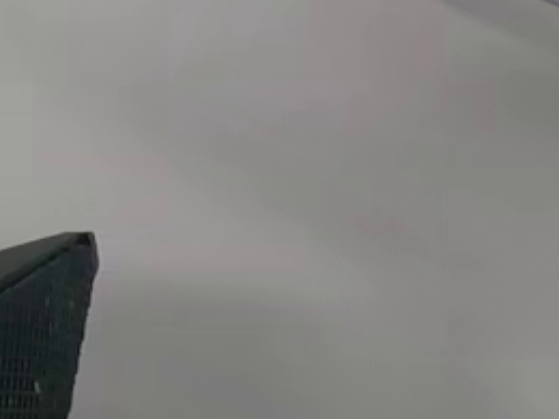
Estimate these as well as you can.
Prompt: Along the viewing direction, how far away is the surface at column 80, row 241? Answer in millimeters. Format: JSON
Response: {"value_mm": 100}

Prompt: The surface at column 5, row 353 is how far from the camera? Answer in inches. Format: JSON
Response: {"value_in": 3.0}

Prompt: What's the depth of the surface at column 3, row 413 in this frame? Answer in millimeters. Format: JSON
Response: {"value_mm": 74}

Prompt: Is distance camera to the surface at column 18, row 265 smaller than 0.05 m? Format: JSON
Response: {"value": false}

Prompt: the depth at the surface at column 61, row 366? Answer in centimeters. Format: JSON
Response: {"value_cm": 9.0}

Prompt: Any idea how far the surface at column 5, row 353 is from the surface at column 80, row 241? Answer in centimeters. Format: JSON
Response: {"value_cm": 2.7}

